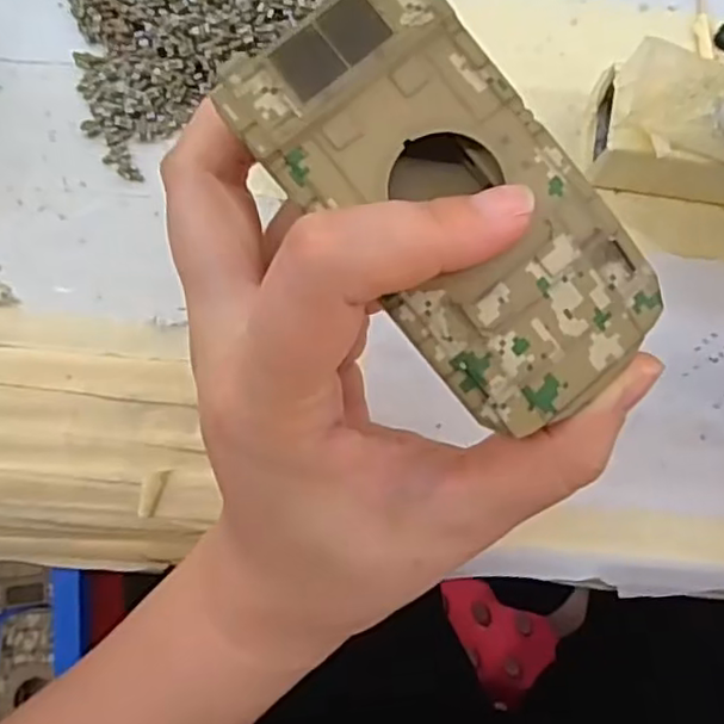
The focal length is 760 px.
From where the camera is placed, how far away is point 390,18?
150 millimetres

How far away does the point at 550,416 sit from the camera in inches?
6.26

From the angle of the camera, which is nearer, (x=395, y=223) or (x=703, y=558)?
(x=395, y=223)

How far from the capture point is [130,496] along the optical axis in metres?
0.243

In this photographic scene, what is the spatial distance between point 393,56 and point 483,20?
0.426 ft

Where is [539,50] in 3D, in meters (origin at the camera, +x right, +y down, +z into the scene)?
(0.064, -0.112, 0.260)

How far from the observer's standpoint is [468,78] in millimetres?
153

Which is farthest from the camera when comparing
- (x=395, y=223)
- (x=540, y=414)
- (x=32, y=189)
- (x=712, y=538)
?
(x=32, y=189)

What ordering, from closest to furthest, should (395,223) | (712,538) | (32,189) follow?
(395,223) → (712,538) → (32,189)

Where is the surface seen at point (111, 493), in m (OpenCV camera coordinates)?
(-0.074, 0.039, 0.244)

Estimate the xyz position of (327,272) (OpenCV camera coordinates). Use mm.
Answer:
(-5, -16, 136)

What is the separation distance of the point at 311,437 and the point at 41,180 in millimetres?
159

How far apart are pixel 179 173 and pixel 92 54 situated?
128 mm

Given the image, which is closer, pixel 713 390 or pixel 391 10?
pixel 391 10

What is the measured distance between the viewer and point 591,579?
0.241 metres

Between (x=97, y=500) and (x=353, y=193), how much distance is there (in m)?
0.143

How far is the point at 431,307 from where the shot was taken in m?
0.154

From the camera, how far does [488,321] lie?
15.3 cm

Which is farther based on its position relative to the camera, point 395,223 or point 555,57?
point 555,57

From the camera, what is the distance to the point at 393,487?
0.171 meters

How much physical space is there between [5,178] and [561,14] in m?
0.199

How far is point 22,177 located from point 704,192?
0.231m

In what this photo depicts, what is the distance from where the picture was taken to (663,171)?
8.86 inches
